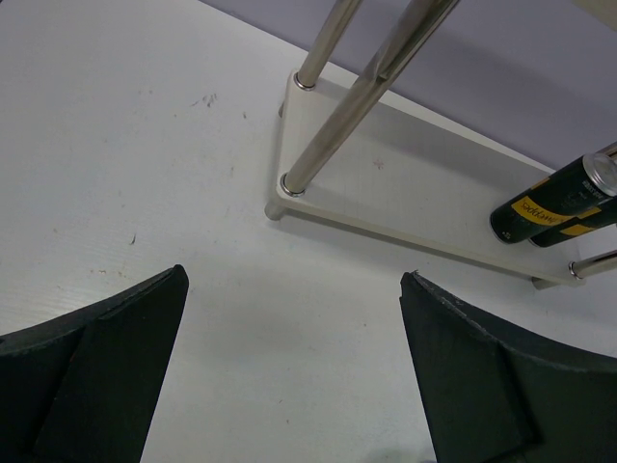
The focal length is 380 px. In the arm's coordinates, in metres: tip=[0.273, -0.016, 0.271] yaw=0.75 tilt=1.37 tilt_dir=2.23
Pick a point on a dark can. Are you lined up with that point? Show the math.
Dark can: pixel (581, 185)
Going straight down, the gripper lands at: (191, 362)
Gap right in the picture ≈ 0.360 m
Gap up in the picture ≈ 0.185 m
Picture right, in the arm's axes = (cos(yaw), sin(yaw)) = (cos(0.75), sin(0.75)) = (0.732, 0.682)
Picture up, in the arm's axes = (-sin(yaw), cos(yaw)) = (-0.682, 0.732)
Move = gap right × picture right + gap up × picture up = 0.360 × (0.732, 0.682) + 0.185 × (-0.682, 0.732) = (0.137, 0.381) m
Target = tip + move = (0.273, -0.016) + (0.137, 0.381) = (0.410, 0.365) m
Length of the move = √(0.137² + 0.381²) = 0.405 m
Lined up (within 0.02 m)? 0.405 ≥ 0.02, so no
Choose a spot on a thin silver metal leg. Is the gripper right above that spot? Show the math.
Thin silver metal leg: pixel (422, 16)
Going straight down, the gripper lands at: (191, 362)
Gap right in the picture ≈ 0.067 m
Gap up in the picture ≈ 0.167 m
Picture right, in the arm's axes = (cos(yaw), sin(yaw)) = (cos(0.75), sin(0.75)) = (0.732, 0.682)
Picture up, in the arm's axes = (-sin(yaw), cos(yaw)) = (-0.682, 0.732)
Move = gap right × picture right + gap up × picture up = 0.067 × (0.732, 0.682) + 0.167 × (-0.682, 0.732) = (-0.065, 0.168) m
Target = tip + move = (0.273, -0.016) + (-0.065, 0.168) = (0.208, 0.152) m
Length of the move = √((-0.065)² + 0.168²) = 0.180 m
Lined up (within 0.02 m)? 0.180 ≥ 0.02, so no
